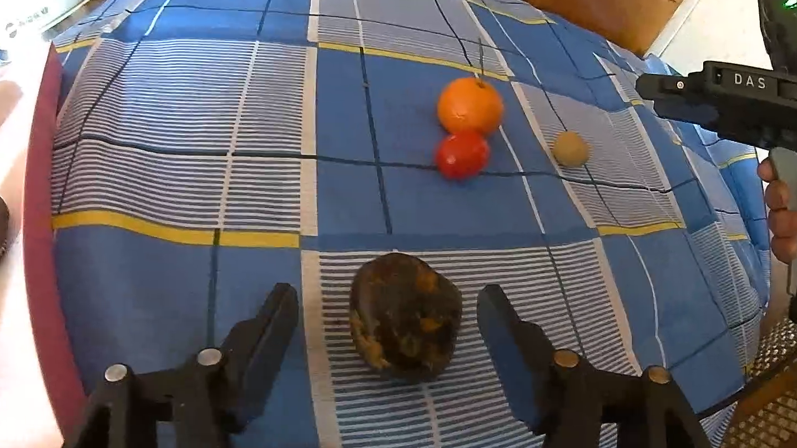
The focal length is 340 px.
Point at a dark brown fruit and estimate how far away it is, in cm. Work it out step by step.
Location: (405, 311)
Opposite edges: (350, 303), (458, 330)
Apparent size = √((458 - 350)² + (330 - 303)²) = 111 px
Actual size ≈ 3.7 cm
Distance from the camera = focal length · actual size / apparent size = 340 · 3.7 / 111 = 11.3 cm
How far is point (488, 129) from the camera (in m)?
0.202
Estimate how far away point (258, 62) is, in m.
0.204
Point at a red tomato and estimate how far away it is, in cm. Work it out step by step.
Location: (461, 154)
Opposite edges: (455, 134), (469, 176)
Apparent size = √((469 - 455)² + (176 - 134)²) = 44 px
Actual size ≈ 2.5 cm
Distance from the camera = focal length · actual size / apparent size = 340 · 2.5 / 44 = 19.3 cm
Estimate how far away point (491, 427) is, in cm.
11.3
